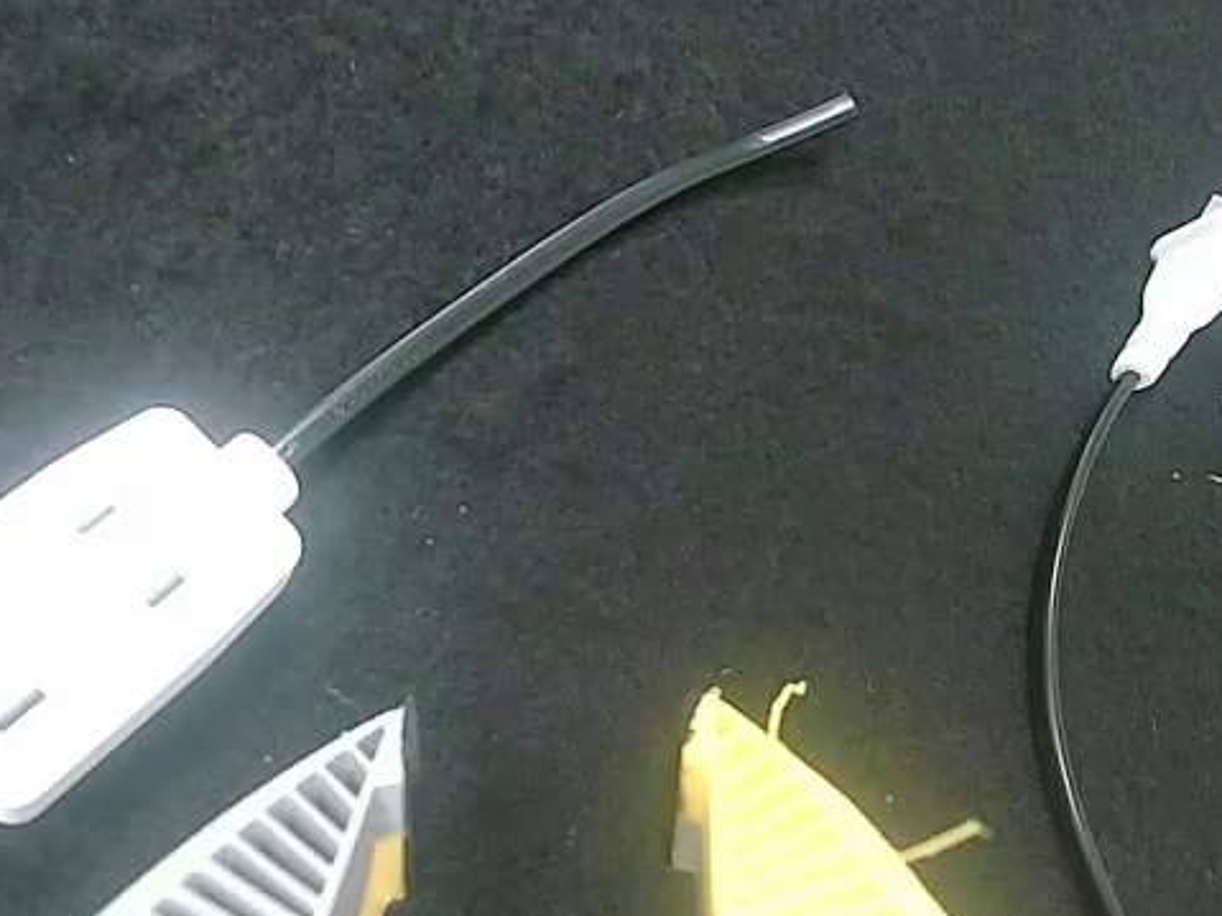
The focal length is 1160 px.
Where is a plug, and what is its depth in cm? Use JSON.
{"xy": [1202, 271], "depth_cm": 23.8}
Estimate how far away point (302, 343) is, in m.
0.164
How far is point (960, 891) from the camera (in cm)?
19.3
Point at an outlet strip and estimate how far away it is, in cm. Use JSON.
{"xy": [70, 603], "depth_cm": 13.0}
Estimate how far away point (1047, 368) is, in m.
0.228
